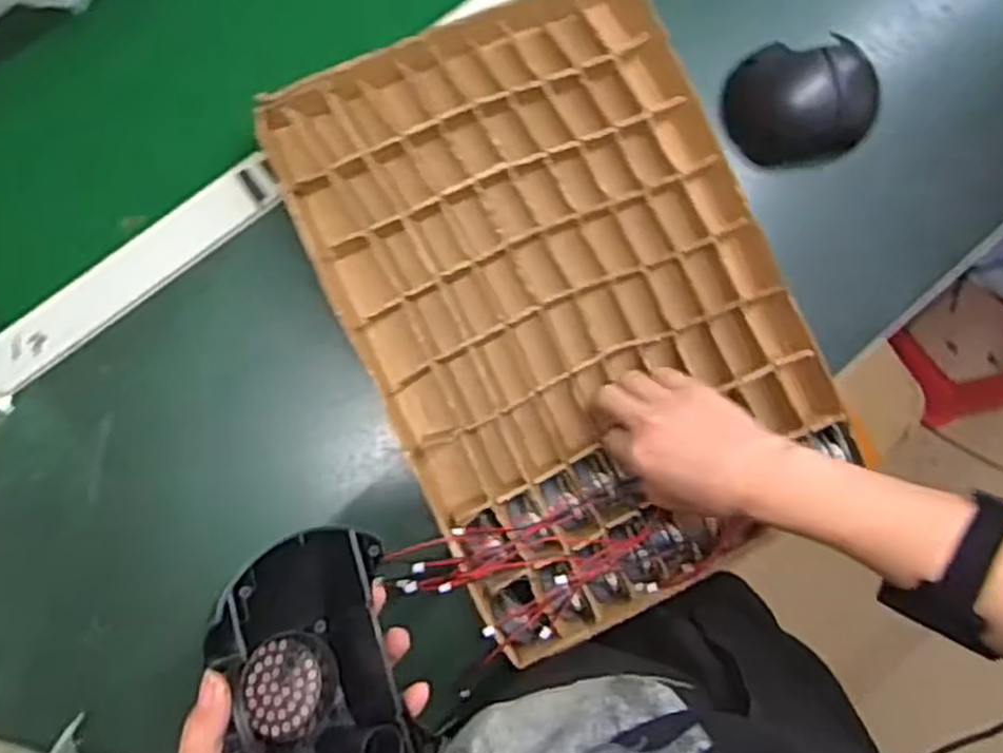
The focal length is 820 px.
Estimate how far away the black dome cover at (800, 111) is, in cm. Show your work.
Opposite edges: (719, 103), (881, 103)
Physical size ≈ 13.3 cm
Size in pixels = 881 - 719 = 162 px
Depth = focal length · physical size / size in pixels = 820 · 13.3 / 162 = 67.3 cm
